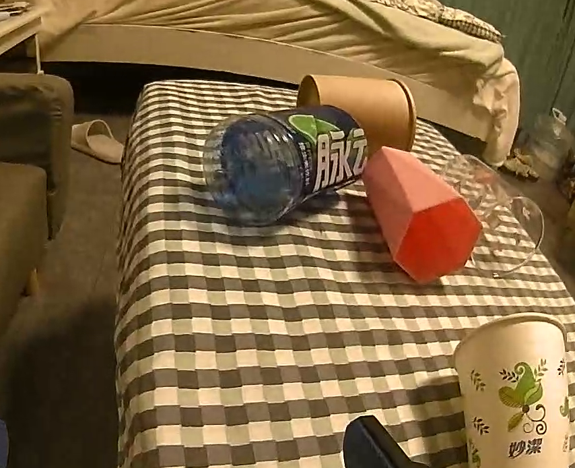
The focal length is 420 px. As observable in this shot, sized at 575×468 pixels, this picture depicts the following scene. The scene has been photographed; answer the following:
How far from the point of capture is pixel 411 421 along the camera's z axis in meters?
0.190

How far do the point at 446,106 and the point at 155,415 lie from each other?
158.6 centimetres

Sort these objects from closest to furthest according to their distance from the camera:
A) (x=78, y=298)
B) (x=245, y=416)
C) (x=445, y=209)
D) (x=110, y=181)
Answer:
(x=245, y=416) < (x=445, y=209) < (x=78, y=298) < (x=110, y=181)

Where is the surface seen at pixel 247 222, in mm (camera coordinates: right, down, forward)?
(-25, -7, 265)

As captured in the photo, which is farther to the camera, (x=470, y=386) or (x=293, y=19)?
(x=293, y=19)

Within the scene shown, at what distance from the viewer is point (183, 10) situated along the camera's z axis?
117.3 centimetres

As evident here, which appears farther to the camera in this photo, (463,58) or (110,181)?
(463,58)

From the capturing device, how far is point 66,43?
1.138m

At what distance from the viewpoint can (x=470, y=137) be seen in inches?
67.57

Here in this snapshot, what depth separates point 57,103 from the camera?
58.2 centimetres

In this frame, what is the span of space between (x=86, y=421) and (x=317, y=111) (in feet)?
2.006

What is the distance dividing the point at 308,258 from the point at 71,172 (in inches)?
41.36

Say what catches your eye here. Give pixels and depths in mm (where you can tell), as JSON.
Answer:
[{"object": "clear glass", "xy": [500, 207]}, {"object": "bed", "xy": [258, 1], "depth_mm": 1194}, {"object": "brown paper cup", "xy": [362, 106], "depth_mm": 328}, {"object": "blue drink bottle", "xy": [285, 163], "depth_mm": 242}]

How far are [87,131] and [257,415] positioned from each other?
1.265 metres

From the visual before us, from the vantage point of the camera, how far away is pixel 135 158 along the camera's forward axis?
0.312 m

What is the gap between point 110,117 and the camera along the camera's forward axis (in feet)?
4.528

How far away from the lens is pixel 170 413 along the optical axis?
0.157m

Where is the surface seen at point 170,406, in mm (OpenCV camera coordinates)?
(-48, 73, 160)
